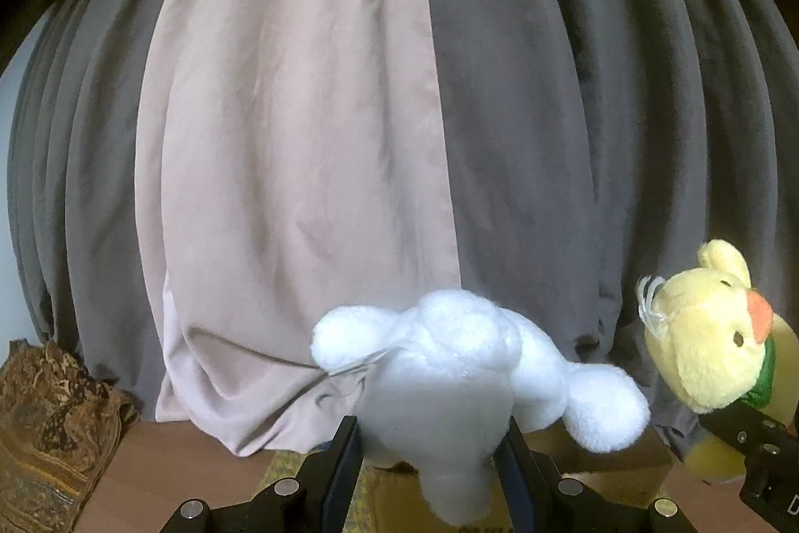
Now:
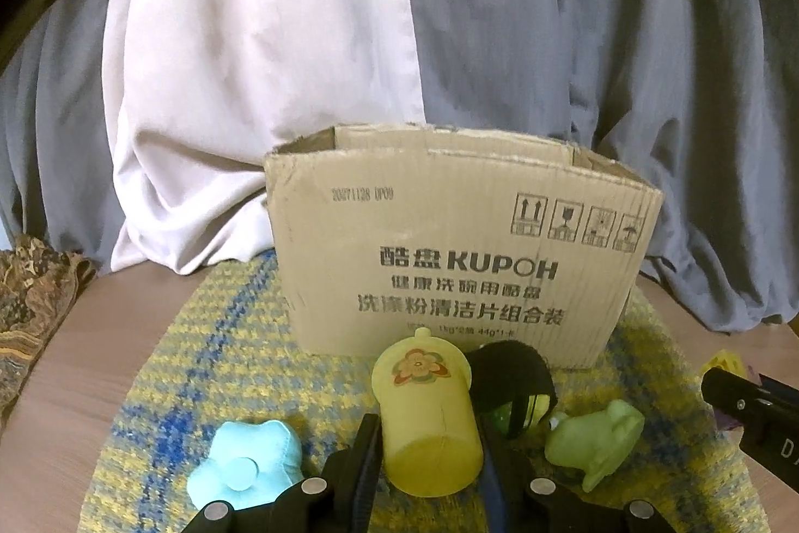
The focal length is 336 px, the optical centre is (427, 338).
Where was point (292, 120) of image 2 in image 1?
hidden
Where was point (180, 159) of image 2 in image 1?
[232, 351]
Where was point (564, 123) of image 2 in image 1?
[592, 324]
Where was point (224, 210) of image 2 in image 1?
[280, 405]
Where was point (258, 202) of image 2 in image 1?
[312, 400]
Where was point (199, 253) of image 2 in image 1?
[256, 439]
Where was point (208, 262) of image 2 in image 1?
[266, 447]
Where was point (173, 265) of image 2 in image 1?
[231, 448]
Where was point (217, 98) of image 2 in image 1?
[268, 303]
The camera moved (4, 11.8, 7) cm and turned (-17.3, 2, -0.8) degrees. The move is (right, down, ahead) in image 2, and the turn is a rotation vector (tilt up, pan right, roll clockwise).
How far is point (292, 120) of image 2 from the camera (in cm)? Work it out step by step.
Same point in image 1: hidden, so can't triangulate
Depth by eye ≈ 31.8 cm
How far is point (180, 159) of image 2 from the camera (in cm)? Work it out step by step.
Same point in image 1: (232, 351)
Lens distortion: too large to triangulate
Depth by eye ≈ 27.5 cm
